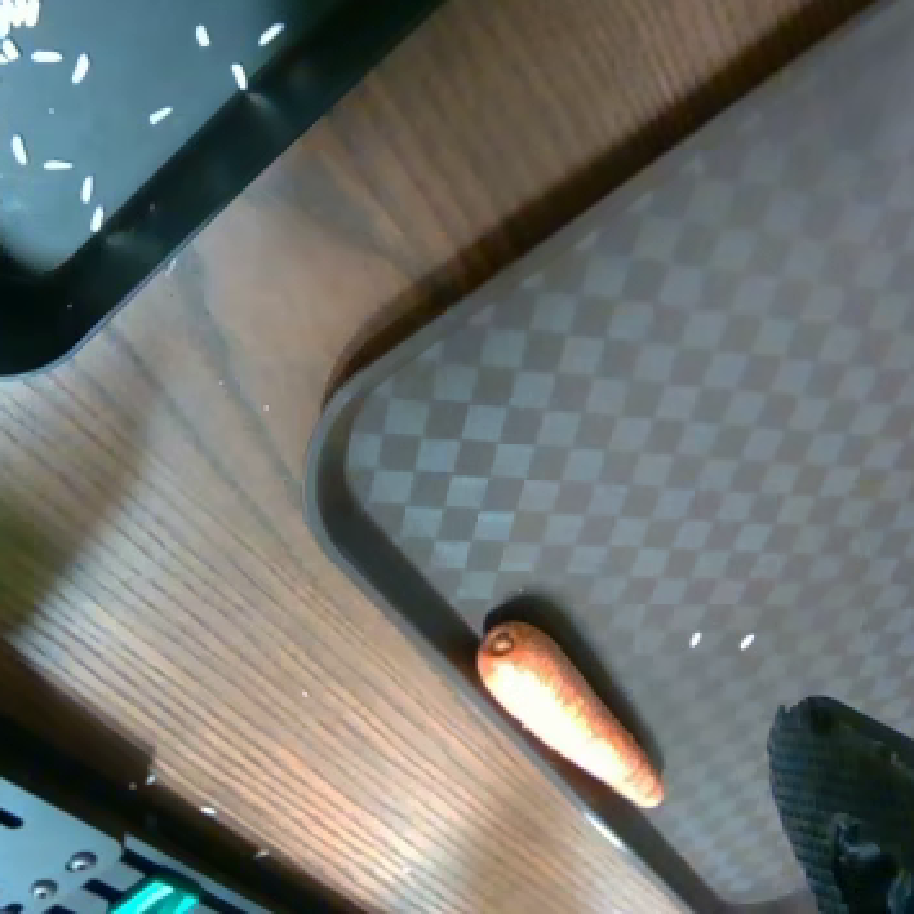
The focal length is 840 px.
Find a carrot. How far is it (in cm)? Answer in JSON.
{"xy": [533, 680], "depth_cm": 28.4}
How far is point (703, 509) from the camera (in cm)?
29.3
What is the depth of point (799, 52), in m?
0.220
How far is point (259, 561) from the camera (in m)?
0.273
